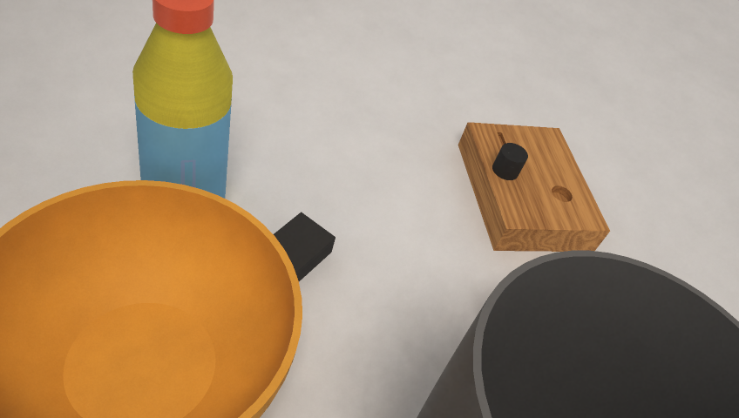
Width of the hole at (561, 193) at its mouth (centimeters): 1.7
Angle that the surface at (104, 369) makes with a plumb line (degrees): 90
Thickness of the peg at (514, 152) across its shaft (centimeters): 2.1
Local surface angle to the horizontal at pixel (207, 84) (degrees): 67
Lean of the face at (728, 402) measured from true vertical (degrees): 0
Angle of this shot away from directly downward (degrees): 43
